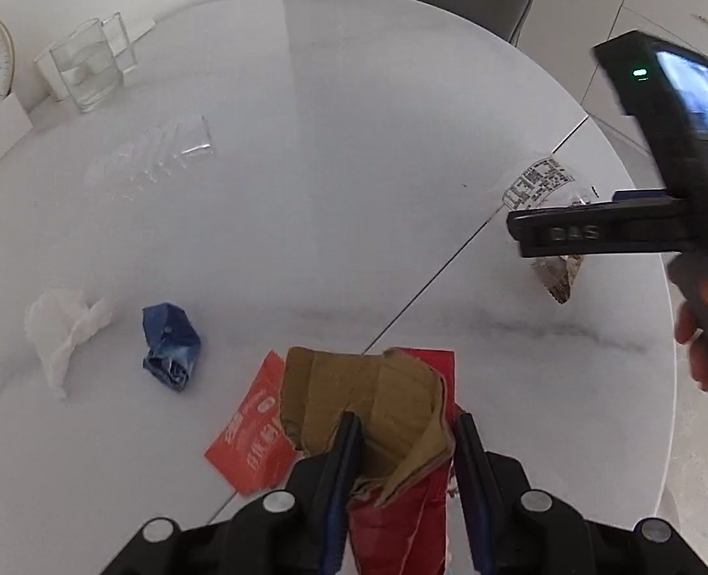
distance from camera to the table located at (346, 138): 356mm.
distance from camera to the point at (328, 107): 385mm.
distance from camera to the point at (570, 317): 254mm.
distance from camera to the point at (640, 224): 130mm.
